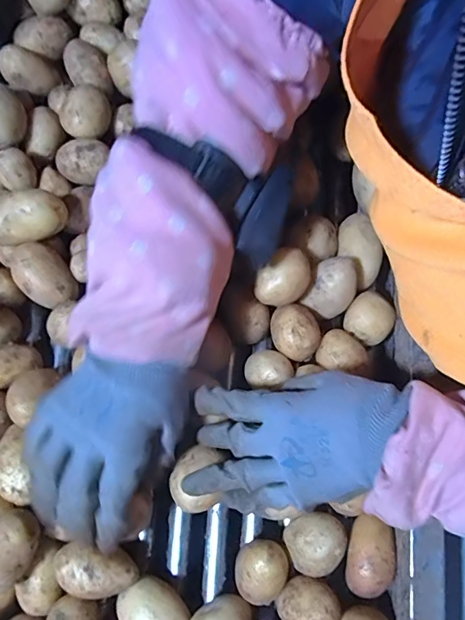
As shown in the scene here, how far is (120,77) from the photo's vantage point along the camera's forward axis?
486 mm

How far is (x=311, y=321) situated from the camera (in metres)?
0.365

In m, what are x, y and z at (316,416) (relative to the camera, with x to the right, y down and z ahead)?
(0.054, 0.069, 0.280)

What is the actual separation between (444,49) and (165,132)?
0.558 feet

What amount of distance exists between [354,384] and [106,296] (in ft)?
0.565

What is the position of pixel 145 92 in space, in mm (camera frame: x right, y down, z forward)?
(-50, -126, 303)

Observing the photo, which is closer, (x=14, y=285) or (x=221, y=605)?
(x=221, y=605)

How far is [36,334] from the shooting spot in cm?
44.4

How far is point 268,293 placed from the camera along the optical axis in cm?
36.3

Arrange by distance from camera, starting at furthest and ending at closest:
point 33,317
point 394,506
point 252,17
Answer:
point 33,317, point 252,17, point 394,506

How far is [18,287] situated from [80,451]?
0.177 m

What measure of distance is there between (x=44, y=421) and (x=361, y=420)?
219 mm

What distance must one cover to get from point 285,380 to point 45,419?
0.175m

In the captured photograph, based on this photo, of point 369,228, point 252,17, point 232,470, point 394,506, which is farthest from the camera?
point 369,228

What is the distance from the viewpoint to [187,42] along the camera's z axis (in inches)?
11.03

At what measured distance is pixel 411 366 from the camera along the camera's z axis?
34.6cm

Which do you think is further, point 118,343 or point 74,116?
point 74,116

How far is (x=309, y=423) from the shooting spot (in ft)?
0.916

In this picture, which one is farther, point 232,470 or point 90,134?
point 90,134

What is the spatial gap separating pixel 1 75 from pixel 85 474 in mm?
391

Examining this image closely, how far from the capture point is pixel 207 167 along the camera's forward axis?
0.309 metres

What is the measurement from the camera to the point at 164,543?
368mm

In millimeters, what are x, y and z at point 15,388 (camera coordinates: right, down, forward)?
(-170, 66, 372)
